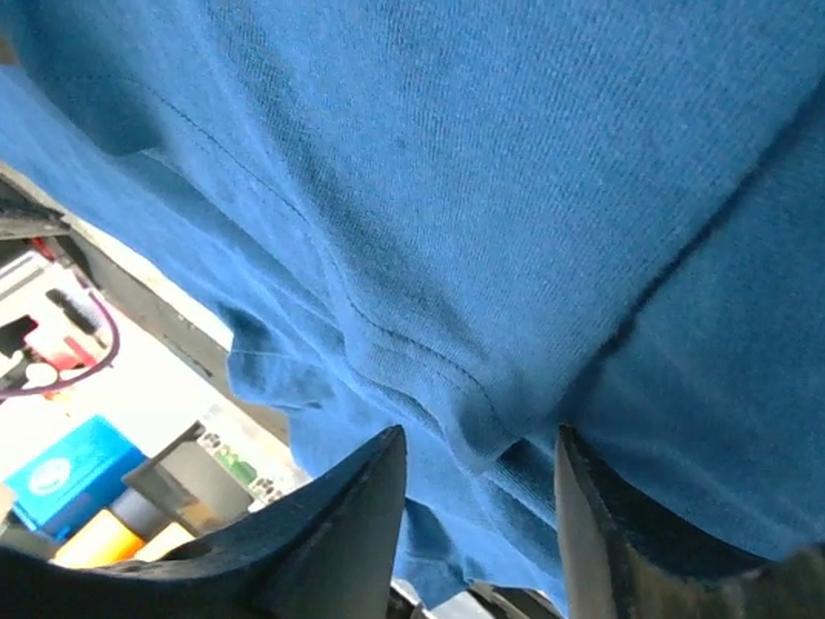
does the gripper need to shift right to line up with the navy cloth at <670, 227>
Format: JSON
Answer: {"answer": true}
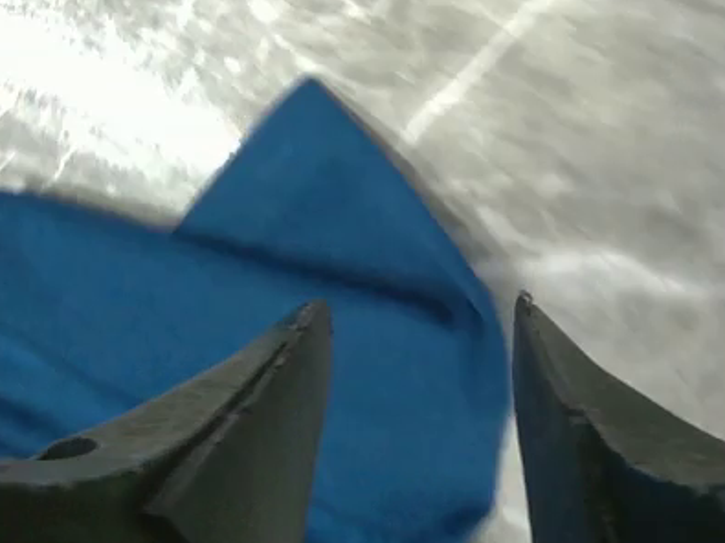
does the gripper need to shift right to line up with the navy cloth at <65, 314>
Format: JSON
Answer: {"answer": false}
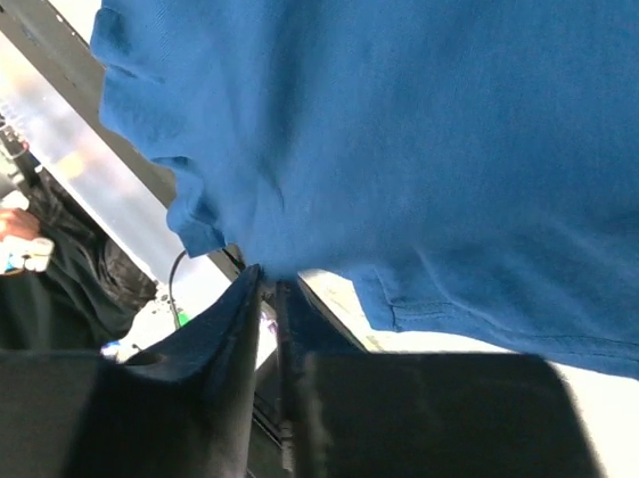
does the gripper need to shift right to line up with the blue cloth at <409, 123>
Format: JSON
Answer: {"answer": true}
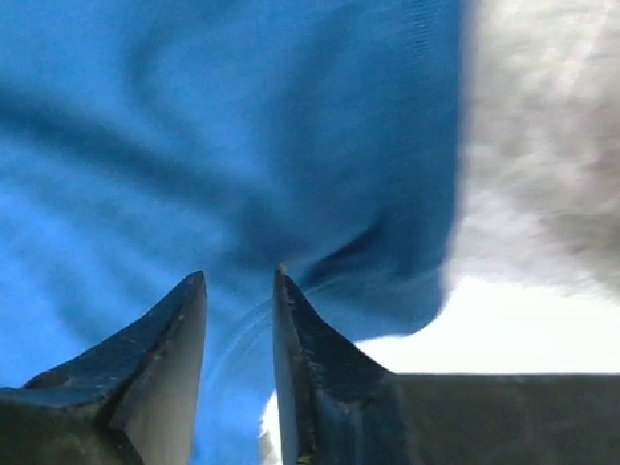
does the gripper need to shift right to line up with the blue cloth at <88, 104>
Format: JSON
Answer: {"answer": false}
